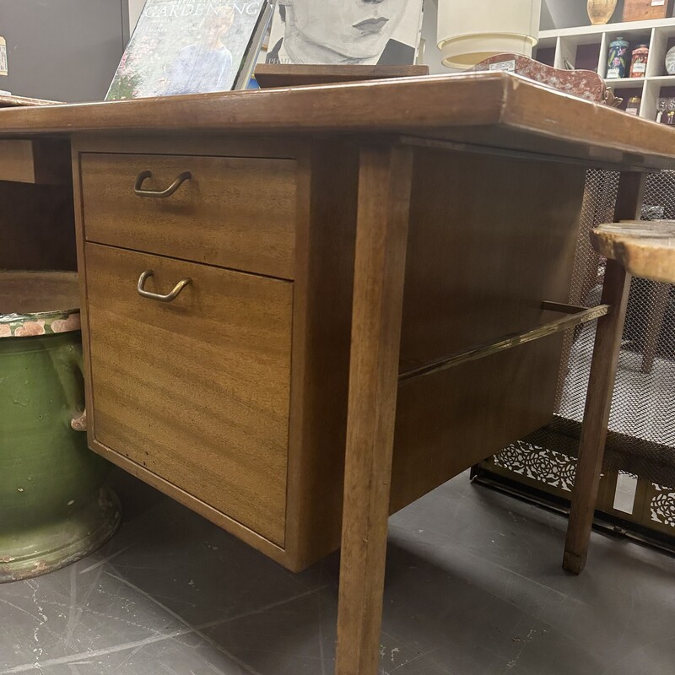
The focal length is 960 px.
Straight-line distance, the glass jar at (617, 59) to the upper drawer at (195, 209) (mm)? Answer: 3758 mm
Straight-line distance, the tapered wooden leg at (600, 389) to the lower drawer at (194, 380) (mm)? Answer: 782 mm
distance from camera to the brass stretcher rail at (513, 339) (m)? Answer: 1.405 m
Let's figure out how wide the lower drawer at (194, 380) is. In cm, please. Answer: 32.0 cm
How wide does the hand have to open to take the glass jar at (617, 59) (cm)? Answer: 9.2 cm
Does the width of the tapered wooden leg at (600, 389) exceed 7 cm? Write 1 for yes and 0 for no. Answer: 0
